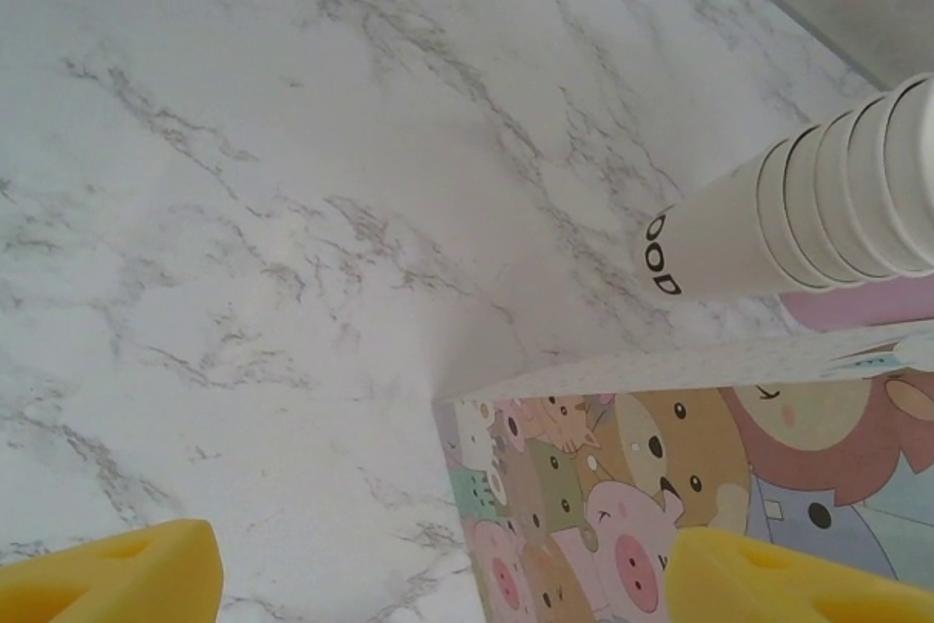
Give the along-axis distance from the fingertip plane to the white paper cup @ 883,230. roughly 191 mm
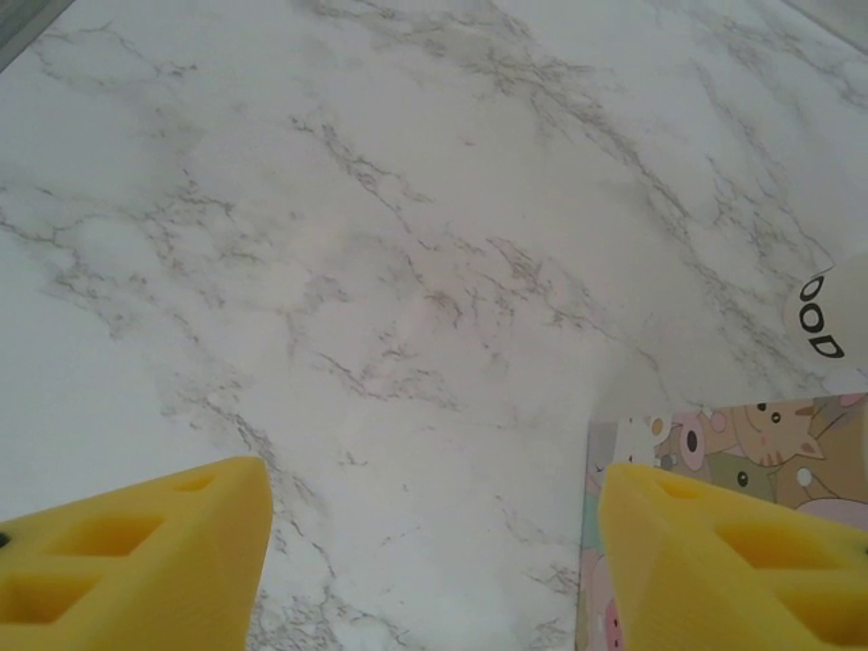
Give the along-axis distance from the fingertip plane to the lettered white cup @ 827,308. roughly 223 mm
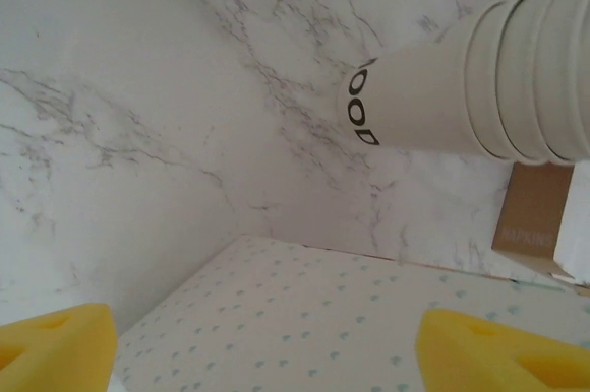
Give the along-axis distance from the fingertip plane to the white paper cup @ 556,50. roughly 103 mm
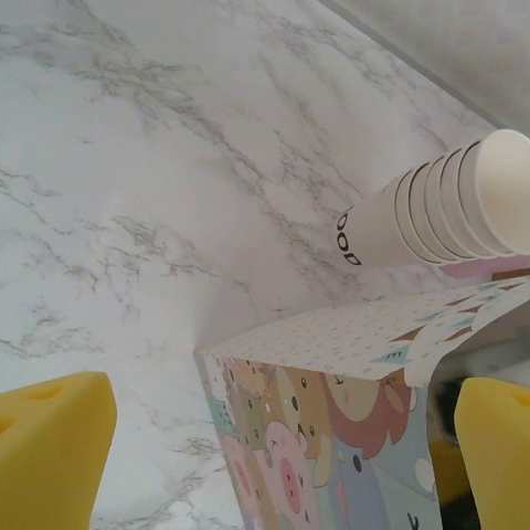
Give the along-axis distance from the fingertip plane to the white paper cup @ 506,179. roughly 242 mm
